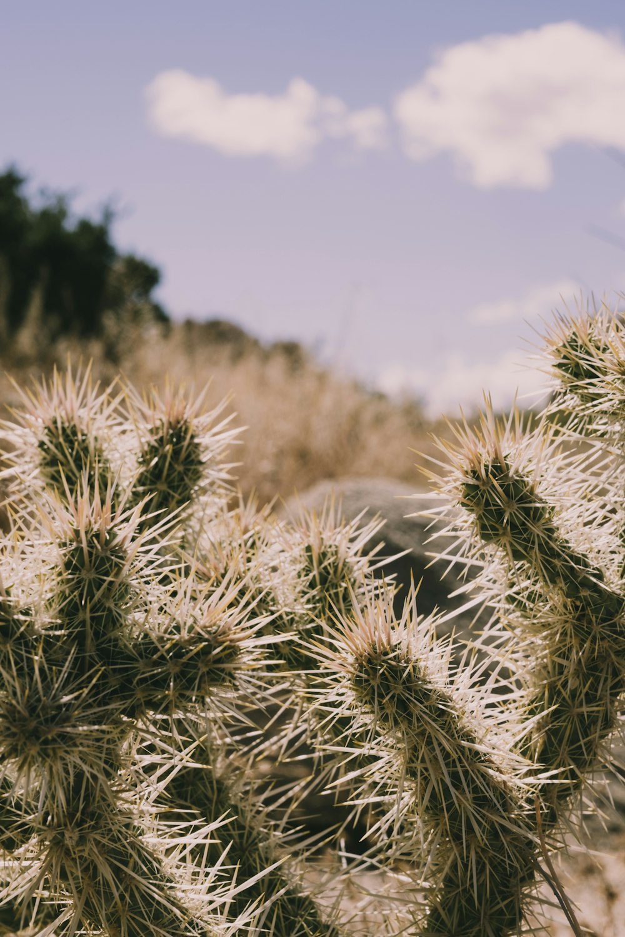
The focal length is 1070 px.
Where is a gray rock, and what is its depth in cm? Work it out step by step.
Location: (395, 538)
Edges: (334, 480), (472, 614)
Apparent size = √((472 - 334)² + (614 - 480)²) = 192 px
Real size ≈ 48.0 cm
Distance = focal length × real size / apparent size = 1070 × 48.0 / 192 = 267.5 cm
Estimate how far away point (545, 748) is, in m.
1.67
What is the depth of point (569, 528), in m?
1.66
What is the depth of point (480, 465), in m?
1.63
